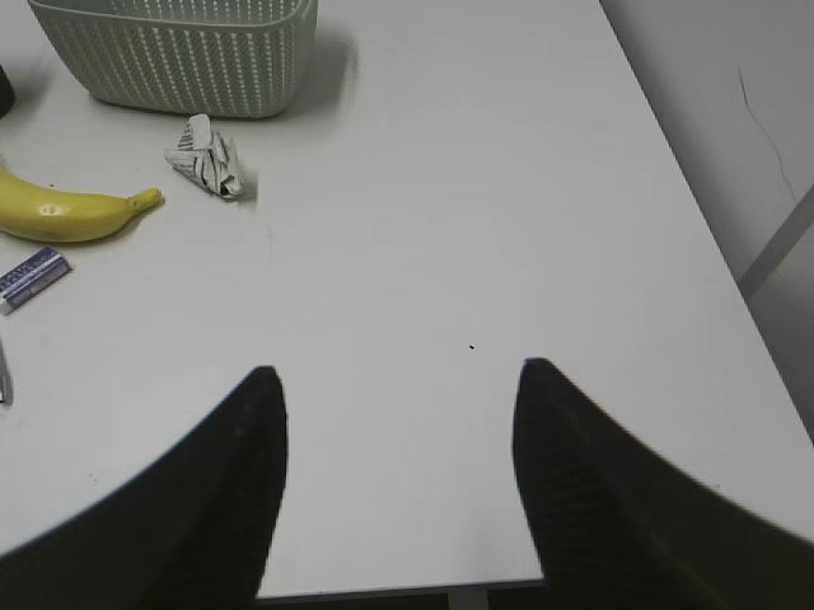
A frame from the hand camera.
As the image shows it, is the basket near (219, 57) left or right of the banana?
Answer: right
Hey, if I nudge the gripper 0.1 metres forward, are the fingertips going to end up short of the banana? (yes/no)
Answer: yes
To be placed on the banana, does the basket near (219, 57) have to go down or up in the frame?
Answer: down
